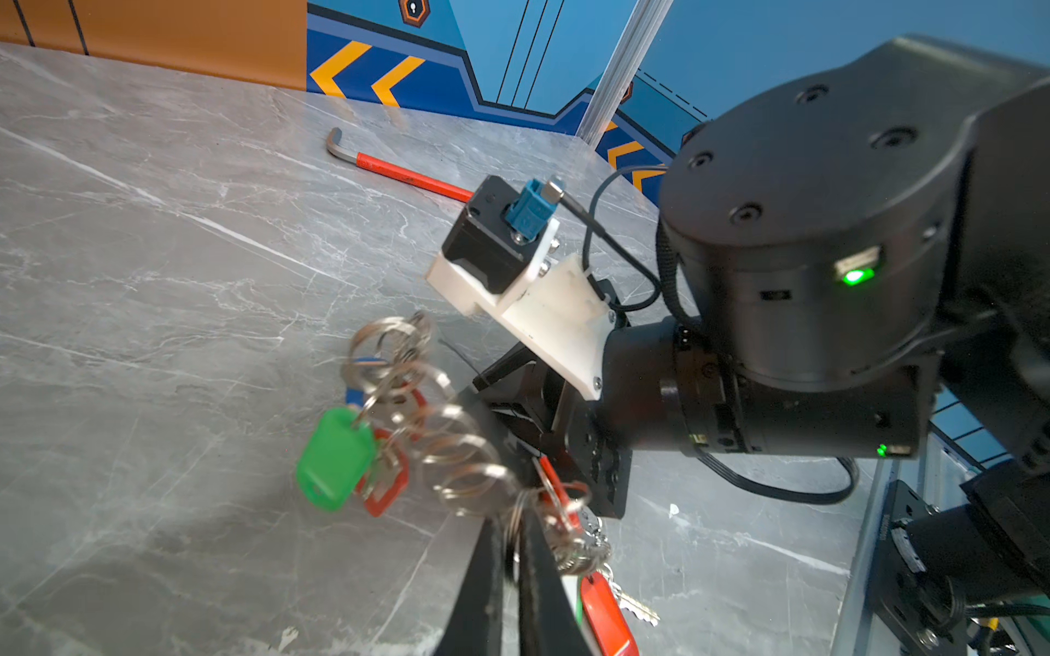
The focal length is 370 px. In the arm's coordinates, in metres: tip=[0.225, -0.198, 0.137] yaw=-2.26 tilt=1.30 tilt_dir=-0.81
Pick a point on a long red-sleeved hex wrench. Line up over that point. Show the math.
Long red-sleeved hex wrench: pixel (409, 176)
Spot straight below the gripper: (406, 628)
Error right in the image ≈ -0.072 m
Error up in the image ≈ 0.369 m
Image right, in the arm's axes = (cos(yaw), sin(yaw)) = (cos(-2.26), sin(-2.26)) = (-0.636, -0.772)
Image up, in the arm's axes = (-sin(yaw), cos(yaw)) = (0.772, -0.636)
Move = error right × image right + error up × image up = -0.072 × (-0.636, -0.772) + 0.369 × (0.772, -0.636) = (0.331, -0.179) m
Target = tip + move = (0.225, -0.198) + (0.331, -0.179) = (0.556, -0.377) m
Distance to move = √(0.331² + (-0.179)²) = 0.376 m
Lined up before moving (within 0.02 m)? 0.376 ≥ 0.02, so no
